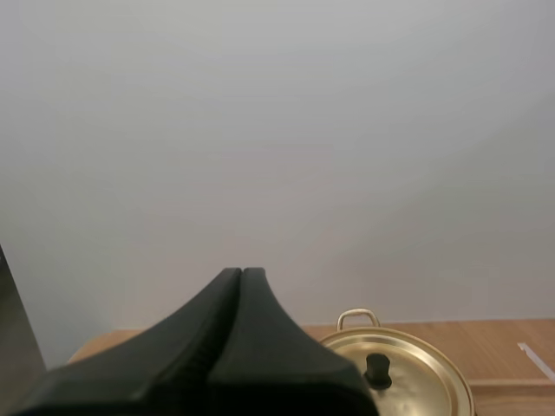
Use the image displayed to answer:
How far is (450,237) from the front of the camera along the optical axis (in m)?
0.499

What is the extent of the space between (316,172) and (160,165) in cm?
22.6

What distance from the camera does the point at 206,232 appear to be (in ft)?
1.692

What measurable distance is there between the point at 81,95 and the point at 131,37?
10.9cm

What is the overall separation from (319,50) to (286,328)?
428 millimetres

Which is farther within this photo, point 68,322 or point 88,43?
point 68,322

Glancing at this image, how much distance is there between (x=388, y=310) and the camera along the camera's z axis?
54.0 centimetres

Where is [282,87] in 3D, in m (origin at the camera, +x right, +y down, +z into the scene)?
(-0.002, -0.160, 0.450)

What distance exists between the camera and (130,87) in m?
0.458

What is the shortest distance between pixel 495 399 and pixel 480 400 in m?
0.017

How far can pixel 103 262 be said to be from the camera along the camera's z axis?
538 mm

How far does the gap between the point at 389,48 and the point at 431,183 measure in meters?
0.192

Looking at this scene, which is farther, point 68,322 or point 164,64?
point 68,322

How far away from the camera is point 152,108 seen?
1.526 feet

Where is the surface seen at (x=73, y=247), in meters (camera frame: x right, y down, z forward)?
(-0.335, 0.065, 0.533)

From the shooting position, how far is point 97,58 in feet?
1.470

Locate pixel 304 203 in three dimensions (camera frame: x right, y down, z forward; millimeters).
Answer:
(31, -5, 495)

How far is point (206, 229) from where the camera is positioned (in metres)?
0.514

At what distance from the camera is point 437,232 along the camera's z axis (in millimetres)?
498

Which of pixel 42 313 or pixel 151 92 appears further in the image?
pixel 42 313

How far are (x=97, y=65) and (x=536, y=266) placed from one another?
69.6cm
